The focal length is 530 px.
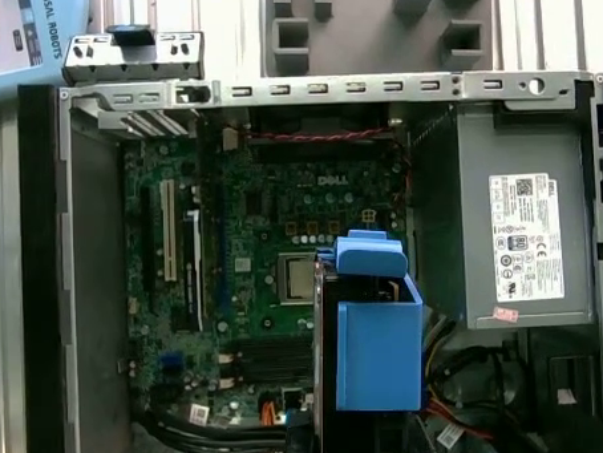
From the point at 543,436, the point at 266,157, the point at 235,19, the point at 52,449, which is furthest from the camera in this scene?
the point at 235,19

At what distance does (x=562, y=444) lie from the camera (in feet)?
1.233

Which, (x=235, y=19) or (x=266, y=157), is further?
(x=235, y=19)

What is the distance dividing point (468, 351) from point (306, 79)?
287 millimetres

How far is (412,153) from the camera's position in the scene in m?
0.456

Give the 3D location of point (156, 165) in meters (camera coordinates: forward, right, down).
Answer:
(0.460, -0.125, -0.053)

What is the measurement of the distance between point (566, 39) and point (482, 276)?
11.63 inches

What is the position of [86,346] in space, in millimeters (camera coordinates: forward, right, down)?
(352, -141, 79)

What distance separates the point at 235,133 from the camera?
1.435 ft

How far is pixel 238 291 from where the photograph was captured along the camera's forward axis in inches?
17.98

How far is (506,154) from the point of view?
0.317m

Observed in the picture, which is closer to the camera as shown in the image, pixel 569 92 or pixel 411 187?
pixel 569 92

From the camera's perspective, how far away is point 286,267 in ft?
1.488

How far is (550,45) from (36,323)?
0.475 meters

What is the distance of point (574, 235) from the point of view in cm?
31.4

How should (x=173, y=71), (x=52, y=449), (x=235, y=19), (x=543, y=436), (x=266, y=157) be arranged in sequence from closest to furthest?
1. (x=52, y=449)
2. (x=173, y=71)
3. (x=266, y=157)
4. (x=543, y=436)
5. (x=235, y=19)

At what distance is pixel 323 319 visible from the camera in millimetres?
128

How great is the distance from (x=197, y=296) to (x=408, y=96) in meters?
0.204

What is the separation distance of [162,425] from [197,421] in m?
0.034

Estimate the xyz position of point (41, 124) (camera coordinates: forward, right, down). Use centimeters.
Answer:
(30.7, -14.9, -5.9)

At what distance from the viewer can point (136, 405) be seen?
45.0cm

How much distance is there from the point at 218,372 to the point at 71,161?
224 mm

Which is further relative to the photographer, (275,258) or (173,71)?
(275,258)
